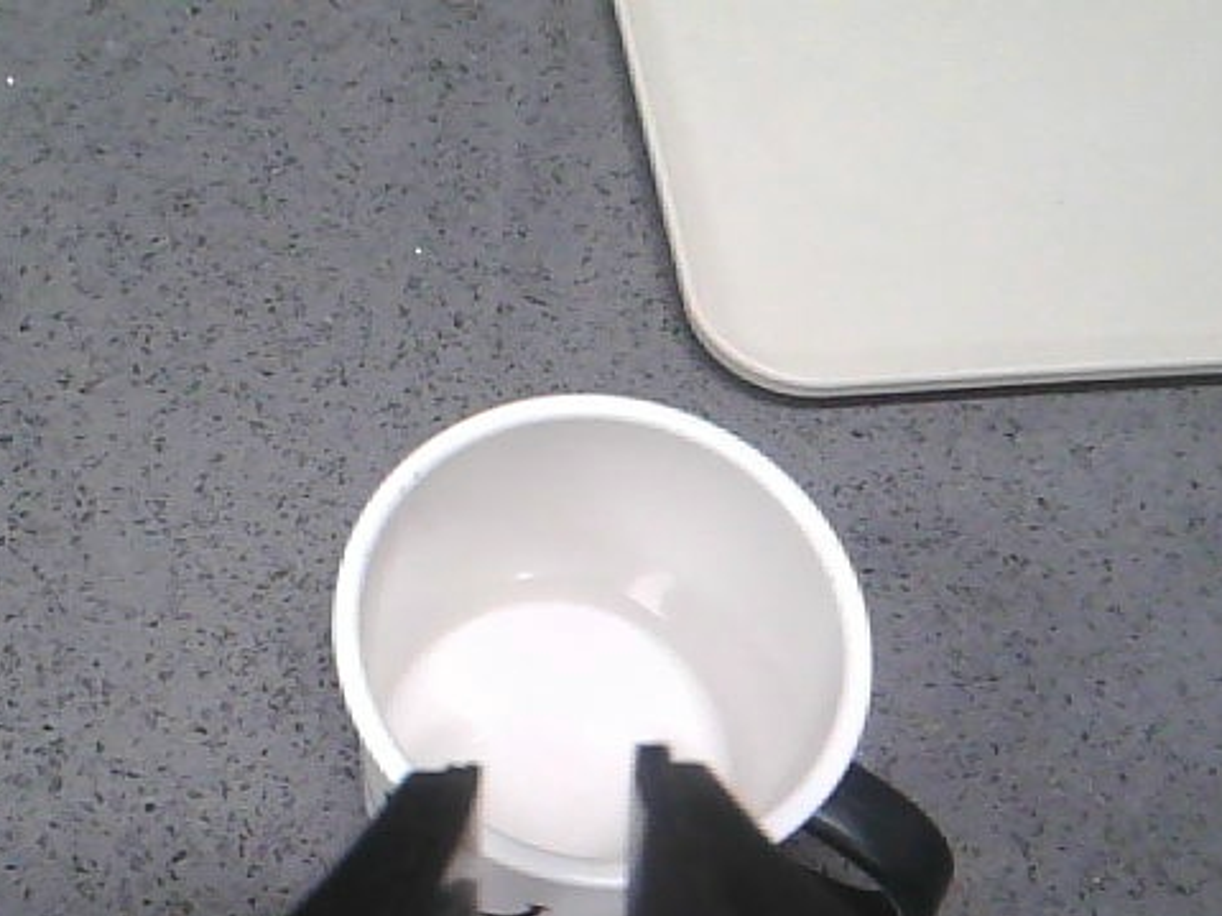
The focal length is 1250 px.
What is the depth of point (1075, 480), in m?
0.348
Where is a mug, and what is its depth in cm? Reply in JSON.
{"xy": [585, 580], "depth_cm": 28.7}
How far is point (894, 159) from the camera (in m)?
0.398
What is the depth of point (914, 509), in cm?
33.8
